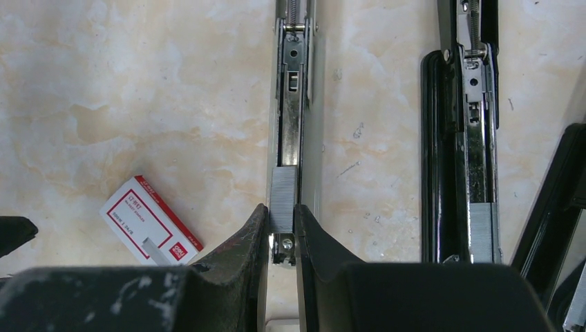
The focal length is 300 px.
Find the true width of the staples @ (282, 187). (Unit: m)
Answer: I'd put it at 0.013 m.
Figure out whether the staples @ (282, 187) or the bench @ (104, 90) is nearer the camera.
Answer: The staples, it seems.
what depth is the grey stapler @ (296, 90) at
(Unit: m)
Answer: Approximately 0.166 m.
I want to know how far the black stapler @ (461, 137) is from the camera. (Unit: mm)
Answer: Approximately 158 mm.
